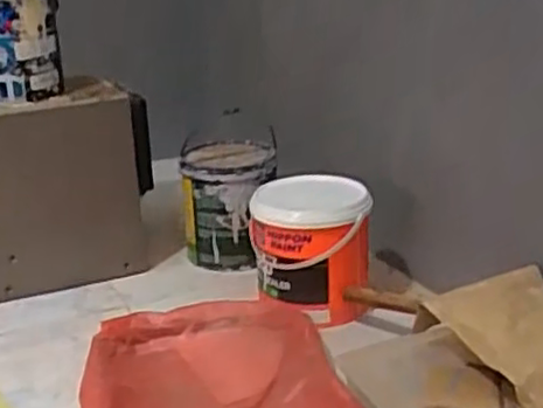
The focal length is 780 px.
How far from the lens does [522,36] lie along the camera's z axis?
0.979 metres

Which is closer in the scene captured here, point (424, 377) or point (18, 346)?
point (424, 377)

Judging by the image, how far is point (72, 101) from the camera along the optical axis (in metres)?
1.389

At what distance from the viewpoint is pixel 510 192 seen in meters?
1.182

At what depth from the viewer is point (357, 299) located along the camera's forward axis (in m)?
1.180

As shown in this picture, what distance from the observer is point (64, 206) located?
137.9 centimetres

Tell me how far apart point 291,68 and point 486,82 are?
35.3 centimetres

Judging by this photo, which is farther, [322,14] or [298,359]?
[322,14]

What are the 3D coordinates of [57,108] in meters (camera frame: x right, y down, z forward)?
(-0.372, -0.167, 1.348)

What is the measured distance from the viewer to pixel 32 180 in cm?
134.0

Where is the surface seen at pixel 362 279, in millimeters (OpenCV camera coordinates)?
(139, 116, 1210)

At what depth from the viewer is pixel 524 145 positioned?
112.0 centimetres

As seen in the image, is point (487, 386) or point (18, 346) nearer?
point (487, 386)

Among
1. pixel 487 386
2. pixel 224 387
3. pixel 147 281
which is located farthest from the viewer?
pixel 147 281

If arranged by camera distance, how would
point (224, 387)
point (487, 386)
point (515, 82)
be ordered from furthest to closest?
point (224, 387)
point (515, 82)
point (487, 386)

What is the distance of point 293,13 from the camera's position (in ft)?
4.006

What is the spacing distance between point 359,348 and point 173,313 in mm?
283

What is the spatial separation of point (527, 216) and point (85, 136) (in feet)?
2.415

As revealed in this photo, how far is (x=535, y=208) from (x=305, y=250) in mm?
343

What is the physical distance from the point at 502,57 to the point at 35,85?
2.541ft

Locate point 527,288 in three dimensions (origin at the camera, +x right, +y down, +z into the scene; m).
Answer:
(0.319, 0.105, 1.001)

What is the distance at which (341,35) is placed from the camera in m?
1.174

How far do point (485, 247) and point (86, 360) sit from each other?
640 millimetres
